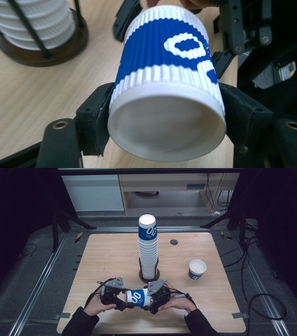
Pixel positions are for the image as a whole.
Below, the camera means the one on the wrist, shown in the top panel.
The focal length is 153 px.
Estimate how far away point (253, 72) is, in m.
0.423
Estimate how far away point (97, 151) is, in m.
0.071
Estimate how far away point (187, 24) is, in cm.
8.5
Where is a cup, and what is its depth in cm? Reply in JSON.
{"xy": [164, 70], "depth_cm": 6.3}
